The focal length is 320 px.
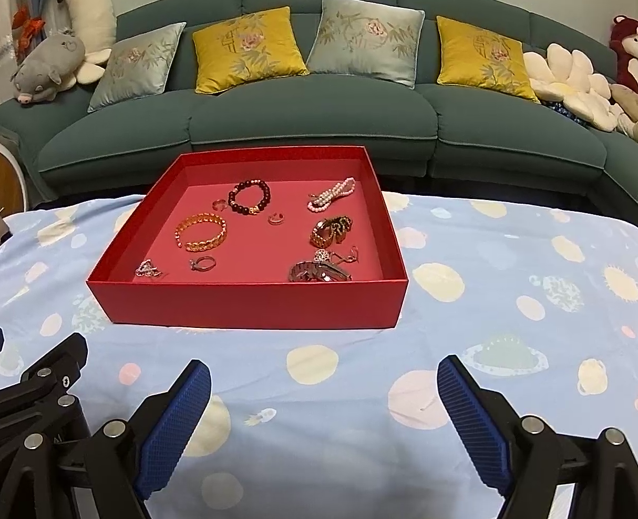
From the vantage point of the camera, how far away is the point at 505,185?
3.040 feet

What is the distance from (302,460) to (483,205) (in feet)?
1.156

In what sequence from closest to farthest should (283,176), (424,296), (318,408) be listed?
(318,408)
(424,296)
(283,176)

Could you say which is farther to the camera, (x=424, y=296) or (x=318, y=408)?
(x=424, y=296)

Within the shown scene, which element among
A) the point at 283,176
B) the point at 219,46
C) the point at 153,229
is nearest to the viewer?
the point at 153,229

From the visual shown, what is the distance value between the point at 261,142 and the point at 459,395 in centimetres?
85.0

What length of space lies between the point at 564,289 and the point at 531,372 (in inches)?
4.75

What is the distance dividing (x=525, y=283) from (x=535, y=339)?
0.069 metres

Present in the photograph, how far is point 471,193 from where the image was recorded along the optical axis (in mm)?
987

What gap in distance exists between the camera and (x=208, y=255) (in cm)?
30.4

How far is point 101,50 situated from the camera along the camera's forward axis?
1.114m

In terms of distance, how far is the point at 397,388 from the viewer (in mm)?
196

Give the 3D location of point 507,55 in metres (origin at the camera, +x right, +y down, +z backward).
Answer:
(0.758, -0.834, -0.953)

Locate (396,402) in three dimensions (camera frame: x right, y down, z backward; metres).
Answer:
(0.049, 0.091, -0.187)

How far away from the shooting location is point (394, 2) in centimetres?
108.8

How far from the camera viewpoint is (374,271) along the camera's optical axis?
11.07 inches

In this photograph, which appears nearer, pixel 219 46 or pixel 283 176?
pixel 283 176

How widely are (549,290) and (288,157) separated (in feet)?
1.096

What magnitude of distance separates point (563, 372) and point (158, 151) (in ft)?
3.364

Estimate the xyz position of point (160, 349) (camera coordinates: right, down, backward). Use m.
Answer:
(-0.121, 0.068, -0.218)

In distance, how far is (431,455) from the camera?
0.517ft

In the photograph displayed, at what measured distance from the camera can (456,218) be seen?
34.3 centimetres
